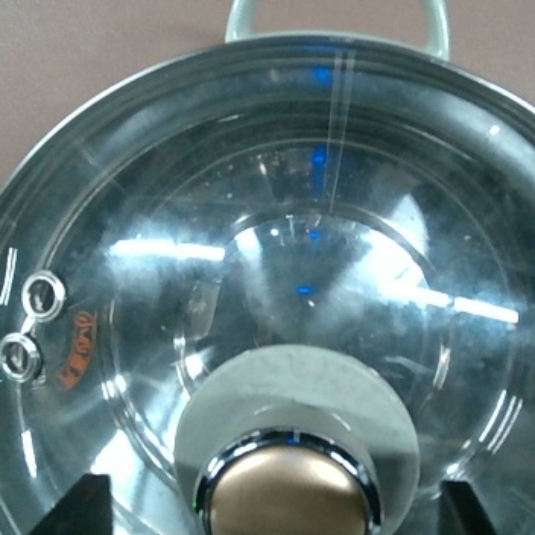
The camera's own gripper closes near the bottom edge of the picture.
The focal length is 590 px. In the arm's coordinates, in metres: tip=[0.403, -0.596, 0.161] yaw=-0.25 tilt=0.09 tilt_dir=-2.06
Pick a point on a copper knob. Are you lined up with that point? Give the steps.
Copper knob: at (288, 511)
Where the gripper would land: (276, 513)
Error right in the picture ≈ 0.006 m
Error up in the picture ≈ 0.018 m
Picture right, in the arm's axes = (cos(yaw), sin(yaw)) = (cos(-0.25), sin(-0.25)) = (0.969, -0.247)
Picture up, in the arm's axes = (-sin(yaw), cos(yaw)) = (0.247, 0.969)
Move = error right * picture right + error up * picture up = 0.006 * (0.969, -0.247) + 0.018 * (0.247, 0.969) = (0.010, 0.016) m
Goal = tip + move = (0.403, -0.596) + (0.010, 0.016) = (0.413, -0.580) m
Distance to move = sqrt(0.010^2 + 0.016^2) = 0.019 m
Lined up (within 0.02 m)? 0.019 < 0.02, so yes
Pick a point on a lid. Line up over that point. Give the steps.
Lid: at (326, 256)
Where the gripper would land: (276, 513)
Error right in the picture ≈ 0.015 m
Error up in the picture ≈ 0.067 m
Picture right, in the arm's axes = (cos(yaw), sin(yaw)) = (cos(-0.25), sin(-0.25)) = (0.969, -0.247)
Picture up, in the arm's axes = (-sin(yaw), cos(yaw)) = (0.247, 0.969)
Move = error right * picture right + error up * picture up = 0.015 * (0.969, -0.247) + 0.067 * (0.247, 0.969) = (0.031, 0.061) m
Goal = tip + move = (0.403, -0.596) + (0.031, 0.061) = (0.434, -0.535) m
Distance to move = sqrt(0.031^2 + 0.061^2) = 0.068 m
Lined up before moving (within 0.02 m)? 0.068 >= 0.02, so no
